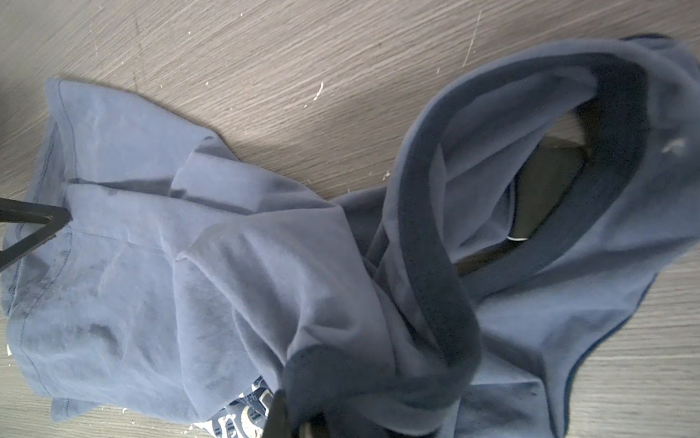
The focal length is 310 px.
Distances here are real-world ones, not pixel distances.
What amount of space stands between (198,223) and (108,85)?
0.180m

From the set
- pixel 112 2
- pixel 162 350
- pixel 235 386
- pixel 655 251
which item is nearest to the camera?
pixel 655 251

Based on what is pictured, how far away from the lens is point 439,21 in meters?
0.194

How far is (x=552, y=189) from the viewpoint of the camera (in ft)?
0.587

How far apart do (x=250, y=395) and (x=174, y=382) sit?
76 millimetres

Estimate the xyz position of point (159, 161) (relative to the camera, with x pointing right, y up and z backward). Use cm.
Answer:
(-17.1, 4.8, -25.5)

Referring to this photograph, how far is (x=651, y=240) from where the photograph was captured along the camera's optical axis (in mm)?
167

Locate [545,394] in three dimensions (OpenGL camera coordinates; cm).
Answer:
(9.7, -8.4, -17.7)

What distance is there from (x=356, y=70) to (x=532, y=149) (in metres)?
0.109

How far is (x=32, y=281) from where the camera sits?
0.982ft

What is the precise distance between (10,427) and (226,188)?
48.1 centimetres

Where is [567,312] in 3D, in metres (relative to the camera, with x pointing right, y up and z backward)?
(0.105, -0.044, -0.175)

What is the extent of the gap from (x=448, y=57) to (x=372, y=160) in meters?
0.068

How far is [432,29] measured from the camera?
19.6 centimetres

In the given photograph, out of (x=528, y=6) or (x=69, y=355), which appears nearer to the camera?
(x=528, y=6)

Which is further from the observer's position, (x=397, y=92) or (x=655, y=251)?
(x=397, y=92)

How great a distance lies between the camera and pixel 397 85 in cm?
20.1

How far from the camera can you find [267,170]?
224 mm

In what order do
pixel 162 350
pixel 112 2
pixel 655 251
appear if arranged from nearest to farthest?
pixel 655 251 → pixel 162 350 → pixel 112 2

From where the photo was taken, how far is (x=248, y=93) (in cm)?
23.1

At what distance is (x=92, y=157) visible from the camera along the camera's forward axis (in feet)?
0.912

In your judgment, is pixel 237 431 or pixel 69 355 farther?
pixel 69 355

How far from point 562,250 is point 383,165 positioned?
10.0 centimetres
